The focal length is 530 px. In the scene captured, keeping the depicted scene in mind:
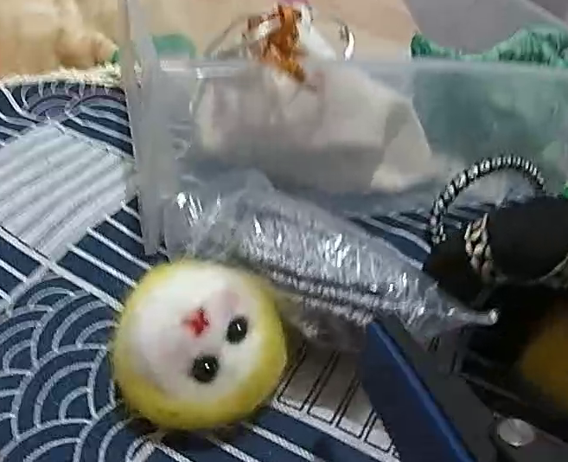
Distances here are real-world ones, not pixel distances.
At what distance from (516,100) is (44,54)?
0.495 metres

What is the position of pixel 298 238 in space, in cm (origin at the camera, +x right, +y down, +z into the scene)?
(0.4, 0.2, 15.7)

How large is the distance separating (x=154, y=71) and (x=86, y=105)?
14.3 centimetres

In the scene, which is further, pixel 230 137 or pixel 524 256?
pixel 230 137

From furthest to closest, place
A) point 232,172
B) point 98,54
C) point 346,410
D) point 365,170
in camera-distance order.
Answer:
point 98,54
point 365,170
point 232,172
point 346,410

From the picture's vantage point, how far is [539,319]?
14.2 centimetres

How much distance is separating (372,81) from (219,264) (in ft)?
0.262

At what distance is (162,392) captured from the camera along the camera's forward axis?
0.133m

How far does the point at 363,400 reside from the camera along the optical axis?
6.54 inches

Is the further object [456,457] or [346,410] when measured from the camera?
[346,410]

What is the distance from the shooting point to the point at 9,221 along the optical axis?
7.60 inches

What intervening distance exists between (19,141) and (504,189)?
0.780ft

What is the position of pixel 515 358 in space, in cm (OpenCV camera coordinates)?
(7.2, 3.9, 14.9)

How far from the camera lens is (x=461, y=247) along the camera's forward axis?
0.468 feet

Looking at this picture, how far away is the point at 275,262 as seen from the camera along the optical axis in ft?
0.504

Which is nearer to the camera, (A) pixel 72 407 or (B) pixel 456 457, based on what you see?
(B) pixel 456 457

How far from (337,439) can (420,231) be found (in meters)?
0.104

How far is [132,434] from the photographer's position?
0.472 feet

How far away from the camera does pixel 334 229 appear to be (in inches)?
6.19

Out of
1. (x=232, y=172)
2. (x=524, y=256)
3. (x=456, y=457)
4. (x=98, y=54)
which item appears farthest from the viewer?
(x=98, y=54)

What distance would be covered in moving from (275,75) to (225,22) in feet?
0.523

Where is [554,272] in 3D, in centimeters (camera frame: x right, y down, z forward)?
(6.9, 1.2, 12.2)

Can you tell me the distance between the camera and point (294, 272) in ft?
0.497
